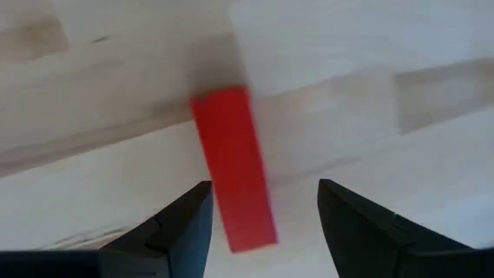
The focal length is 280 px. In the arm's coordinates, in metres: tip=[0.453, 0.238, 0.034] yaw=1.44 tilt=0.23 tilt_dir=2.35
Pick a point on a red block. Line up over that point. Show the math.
Red block: at (223, 116)
Where the gripper would land: (258, 177)
Offset right in the image ≈ -0.016 m
Offset up in the image ≈ 0.027 m
Image right, in the arm's axes = (cos(yaw), sin(yaw)) = (cos(1.44), sin(1.44)) = (0.130, 0.991)
Image up, in the arm's axes = (-sin(yaw), cos(yaw)) = (-0.991, 0.130)
Move = offset right × image right + offset up × image up = -0.016 × (0.130, 0.991) + 0.027 × (-0.991, 0.130) = (-0.029, -0.012) m
Goal = tip + move = (0.453, 0.238) + (-0.029, -0.012) = (0.424, 0.226) m
Length of the move = √((-0.029)² + (-0.012)²) = 0.031 m
Already lined up (within 0.02 m)? 0.031 ≥ 0.02, so no
